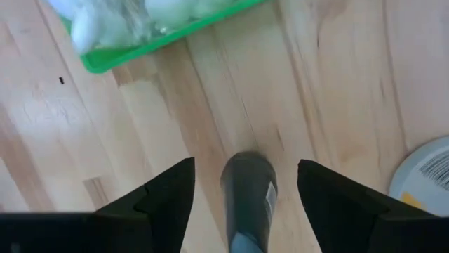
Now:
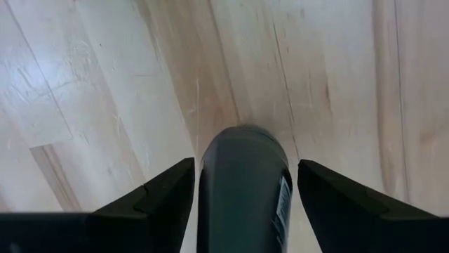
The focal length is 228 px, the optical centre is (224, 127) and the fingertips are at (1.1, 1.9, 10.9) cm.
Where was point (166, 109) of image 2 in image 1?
[177, 149]
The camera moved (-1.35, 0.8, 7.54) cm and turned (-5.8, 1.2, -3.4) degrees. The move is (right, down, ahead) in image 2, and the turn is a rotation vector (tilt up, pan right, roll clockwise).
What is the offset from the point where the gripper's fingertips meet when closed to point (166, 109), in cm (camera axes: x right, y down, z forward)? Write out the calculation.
Same point in image 1: (177, 149)
Lens distortion: small
Without the rotation = (177, 149) rotated by (5.8, -1.2, 3.4) degrees = (172, 123)
Disparity in y = 123 − 109 = 14 px
Pixels from centre = 123 − 127 = -4 px
Depth = (focal length × move down − pixels from centre × move ahead) ÷ disparity = (228 × 0.8 − (-4) × 7.54) ÷ 14 = (182.4 − (-30.16)) ÷ 14 = 212.56 ÷ 14 = 15.2 cm
Right of the camera = (x − centre x) × depth ÷ focal length = (166 − 224) × 15.2 ÷ 228 = -3.9 cm
Down from the camera = (y − centre y) × depth ÷ focal length = (109 − 127) × 15.2 ÷ 228 = -1.2 cm
Offset = (right, down, depth) − fingertips = (-3.9, -1.2, 15.2) − (1.1, 1.9, 10.9) = (-5.0, -3.1, 4.3) cm
Between the fingers? no
